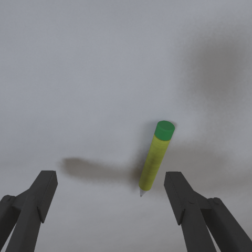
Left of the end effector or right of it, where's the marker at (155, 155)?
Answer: right
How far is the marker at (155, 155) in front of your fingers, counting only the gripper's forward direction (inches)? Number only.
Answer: 1.1
